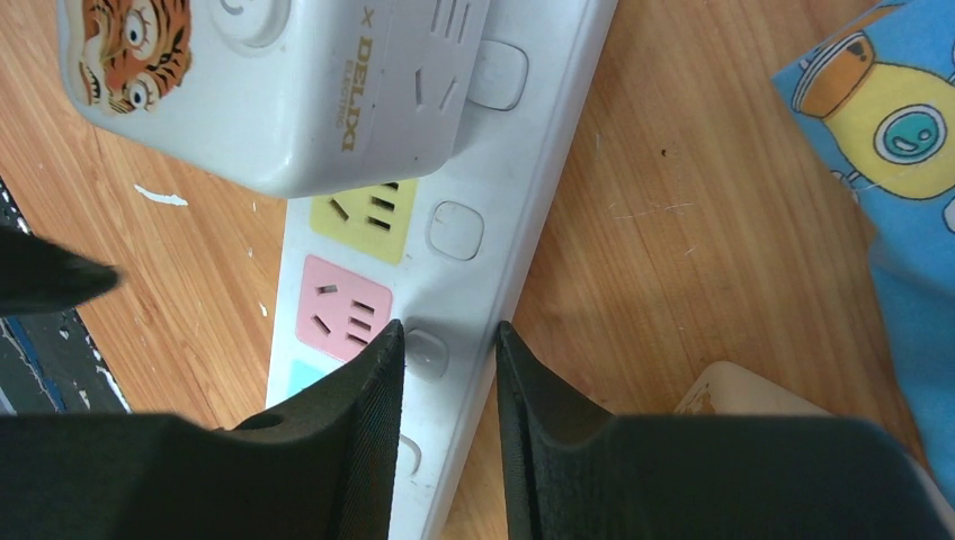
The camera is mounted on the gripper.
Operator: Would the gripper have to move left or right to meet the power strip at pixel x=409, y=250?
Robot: Hmm, left.
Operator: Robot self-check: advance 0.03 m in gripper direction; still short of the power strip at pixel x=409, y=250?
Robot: no
